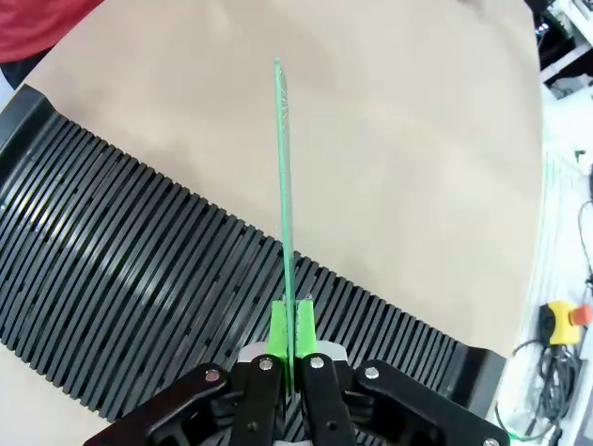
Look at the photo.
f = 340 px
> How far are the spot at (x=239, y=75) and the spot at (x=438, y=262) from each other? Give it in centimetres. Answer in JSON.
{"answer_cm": 26.1}
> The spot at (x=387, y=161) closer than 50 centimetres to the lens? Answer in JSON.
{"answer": true}
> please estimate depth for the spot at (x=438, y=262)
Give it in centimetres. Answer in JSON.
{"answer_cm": 30.9}
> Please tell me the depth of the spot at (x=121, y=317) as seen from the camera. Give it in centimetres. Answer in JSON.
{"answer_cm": 20.6}
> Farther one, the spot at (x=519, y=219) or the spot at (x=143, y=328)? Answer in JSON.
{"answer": "spot at (x=519, y=219)"}
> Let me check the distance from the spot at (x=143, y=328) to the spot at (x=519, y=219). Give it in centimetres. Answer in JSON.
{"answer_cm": 41.6}
